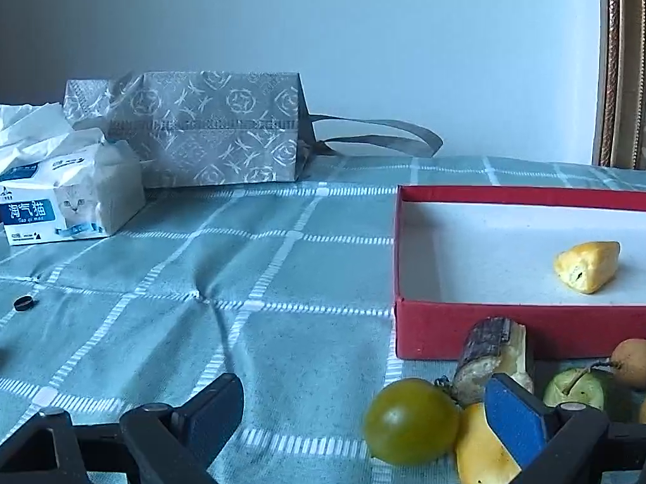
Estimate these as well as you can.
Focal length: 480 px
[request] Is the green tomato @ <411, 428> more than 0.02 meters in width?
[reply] yes
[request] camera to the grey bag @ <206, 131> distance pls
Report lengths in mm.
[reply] The camera is 472 millimeters from the grey bag @ <206, 131>.
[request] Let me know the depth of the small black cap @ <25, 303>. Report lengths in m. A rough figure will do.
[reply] About 0.27 meters from the camera.
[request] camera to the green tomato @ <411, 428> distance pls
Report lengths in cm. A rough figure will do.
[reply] Looks like 16 centimeters.
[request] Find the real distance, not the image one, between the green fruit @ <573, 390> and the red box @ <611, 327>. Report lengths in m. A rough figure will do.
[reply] It's about 0.06 meters.
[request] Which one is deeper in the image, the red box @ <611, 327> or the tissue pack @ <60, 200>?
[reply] The tissue pack, it's more distant.
